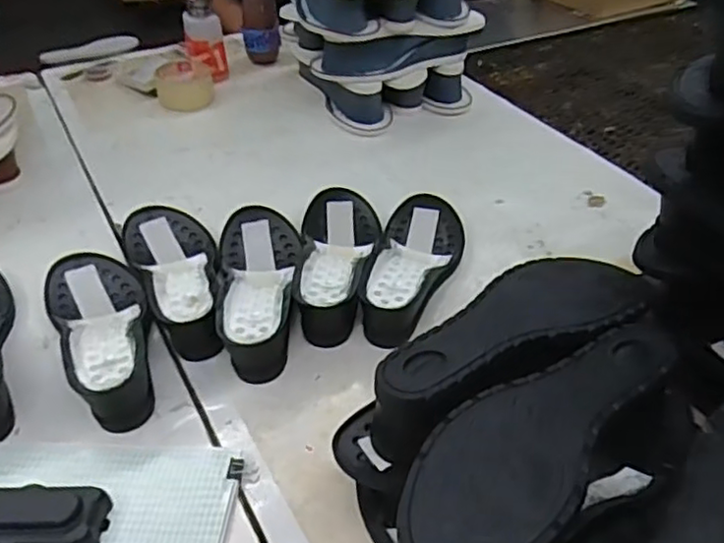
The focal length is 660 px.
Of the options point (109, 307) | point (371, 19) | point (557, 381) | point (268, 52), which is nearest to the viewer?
point (557, 381)

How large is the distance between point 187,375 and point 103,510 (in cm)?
15.0

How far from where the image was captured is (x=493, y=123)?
101.7 centimetres

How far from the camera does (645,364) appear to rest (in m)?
0.44

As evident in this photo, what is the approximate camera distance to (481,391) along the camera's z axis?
1.370ft

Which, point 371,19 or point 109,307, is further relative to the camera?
point 371,19

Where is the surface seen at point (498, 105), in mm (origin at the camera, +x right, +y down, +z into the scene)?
(225, -273, 1070)

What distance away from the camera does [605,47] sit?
1.45 metres

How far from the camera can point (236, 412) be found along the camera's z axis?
23.20 inches

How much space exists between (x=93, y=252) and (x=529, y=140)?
0.62 metres

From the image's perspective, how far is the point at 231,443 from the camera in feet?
1.83

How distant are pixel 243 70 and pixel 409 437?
0.89 meters

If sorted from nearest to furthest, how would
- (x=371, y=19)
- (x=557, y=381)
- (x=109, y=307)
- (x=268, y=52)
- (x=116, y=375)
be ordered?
(x=557, y=381), (x=116, y=375), (x=109, y=307), (x=371, y=19), (x=268, y=52)

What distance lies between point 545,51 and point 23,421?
1120 millimetres

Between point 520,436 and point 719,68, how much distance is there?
29.7 cm

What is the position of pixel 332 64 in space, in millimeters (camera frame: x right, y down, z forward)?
(-42, -305, 974)

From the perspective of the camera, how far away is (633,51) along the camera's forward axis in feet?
4.61

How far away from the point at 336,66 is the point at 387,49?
7.8 centimetres

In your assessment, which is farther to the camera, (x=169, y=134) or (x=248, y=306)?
(x=169, y=134)

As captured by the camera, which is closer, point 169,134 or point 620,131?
point 169,134

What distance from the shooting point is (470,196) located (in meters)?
0.84

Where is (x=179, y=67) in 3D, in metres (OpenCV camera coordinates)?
(-0.287, -0.323, 1.060)

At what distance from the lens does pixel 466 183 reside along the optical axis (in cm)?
87.1
